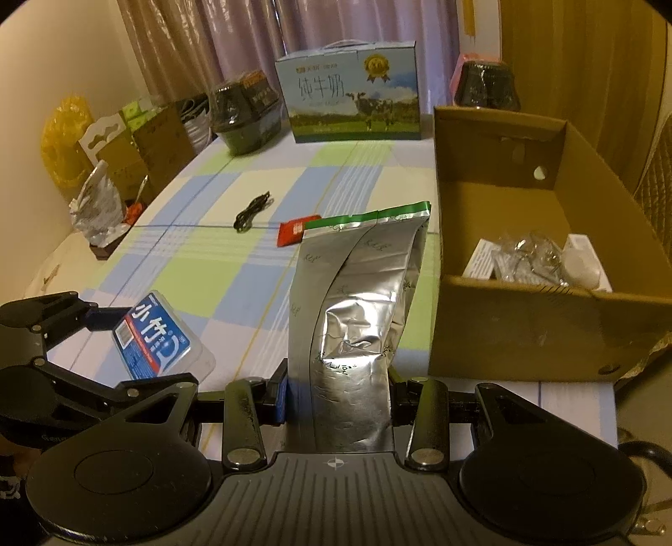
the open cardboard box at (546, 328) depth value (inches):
7.0
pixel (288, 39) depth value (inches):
41.8
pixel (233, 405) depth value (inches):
3.1
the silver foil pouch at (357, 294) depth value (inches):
4.6
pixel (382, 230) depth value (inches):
5.2
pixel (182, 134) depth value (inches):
47.7
